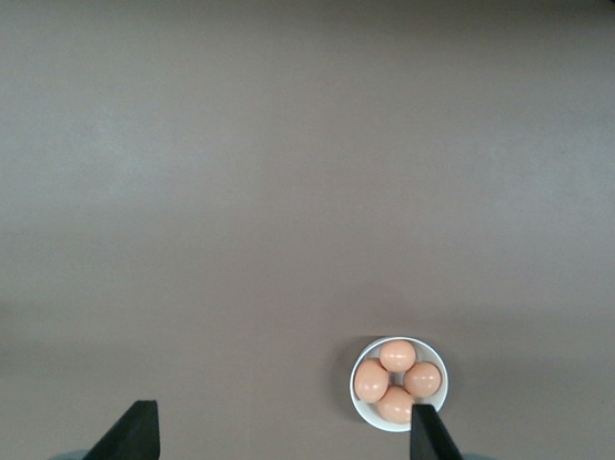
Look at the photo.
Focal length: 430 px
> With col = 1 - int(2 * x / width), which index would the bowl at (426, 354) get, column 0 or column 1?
column 0
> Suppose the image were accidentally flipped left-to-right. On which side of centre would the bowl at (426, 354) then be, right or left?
left
